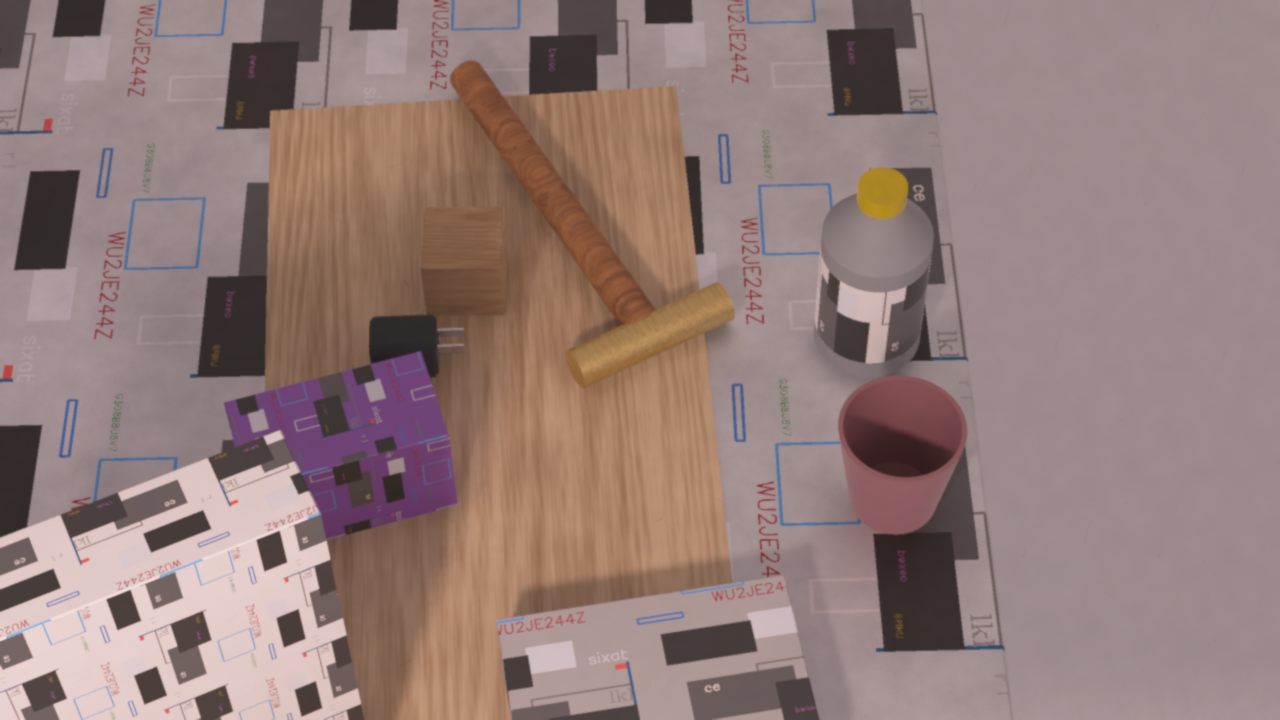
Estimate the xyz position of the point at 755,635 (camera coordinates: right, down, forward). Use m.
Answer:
(0.066, 0.158, 1.401)

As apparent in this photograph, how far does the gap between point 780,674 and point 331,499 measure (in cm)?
28.9

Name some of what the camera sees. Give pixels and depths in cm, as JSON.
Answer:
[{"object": "plug", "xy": [411, 339], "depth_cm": 153.2}, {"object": "hammer", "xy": [589, 248], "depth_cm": 158.8}]

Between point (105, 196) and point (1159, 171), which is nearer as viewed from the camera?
point (105, 196)

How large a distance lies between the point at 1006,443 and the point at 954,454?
119.6 cm

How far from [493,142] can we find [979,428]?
110.9 centimetres

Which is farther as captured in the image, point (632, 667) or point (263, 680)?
point (632, 667)

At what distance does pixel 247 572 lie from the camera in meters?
1.173

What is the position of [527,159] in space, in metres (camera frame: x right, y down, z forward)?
(-0.075, -0.134, 1.633)

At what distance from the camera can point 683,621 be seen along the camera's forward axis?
1.407 metres

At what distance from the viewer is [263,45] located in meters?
1.733

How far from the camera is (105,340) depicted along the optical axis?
158.0 cm

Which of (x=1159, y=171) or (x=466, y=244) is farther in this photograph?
(x=1159, y=171)

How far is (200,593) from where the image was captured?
1.168m

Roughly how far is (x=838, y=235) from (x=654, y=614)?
25.9 centimetres

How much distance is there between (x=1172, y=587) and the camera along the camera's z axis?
8.262 ft

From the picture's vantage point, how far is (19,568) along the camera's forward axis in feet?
3.760

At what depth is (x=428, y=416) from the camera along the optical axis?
1447mm
